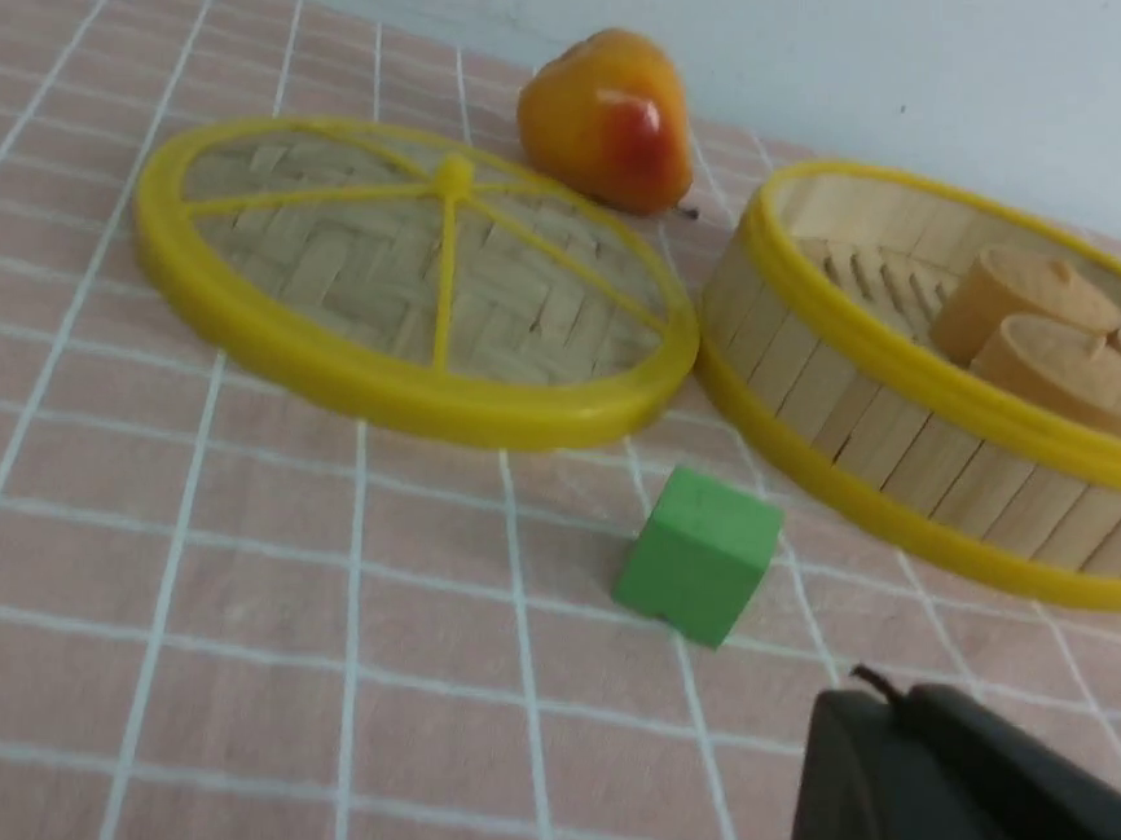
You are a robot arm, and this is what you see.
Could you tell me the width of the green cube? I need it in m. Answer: Edge to edge, the green cube spans 0.035 m.
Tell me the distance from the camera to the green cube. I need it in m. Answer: The green cube appears at a camera distance of 0.328 m.
